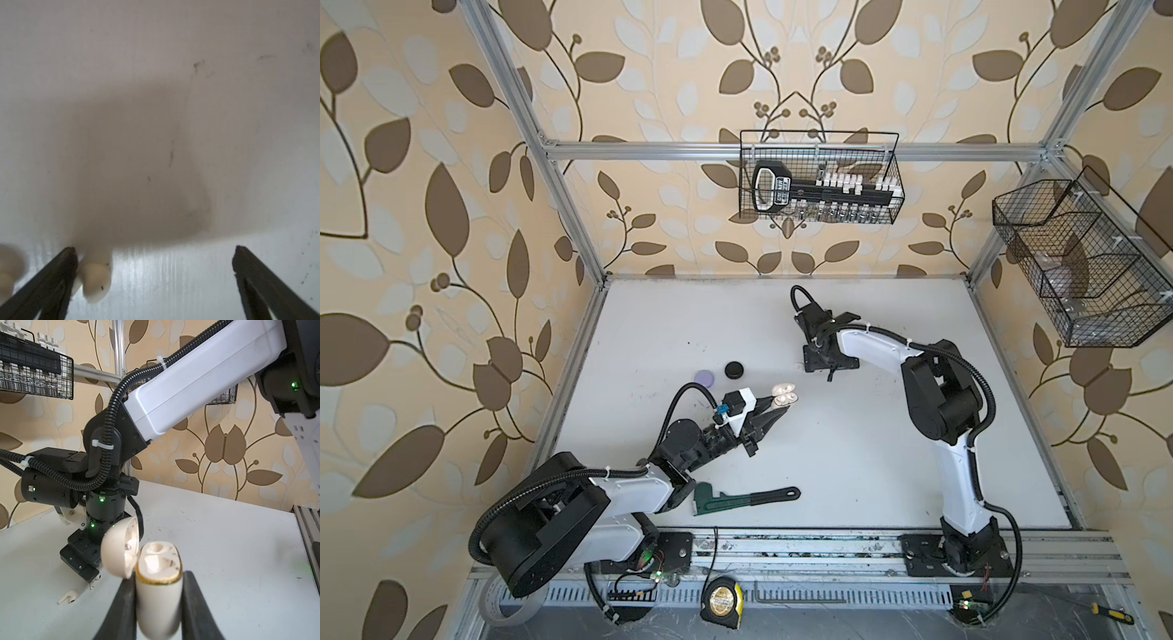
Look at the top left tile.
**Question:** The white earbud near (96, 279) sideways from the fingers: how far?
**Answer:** 3.1 cm left, approximately.

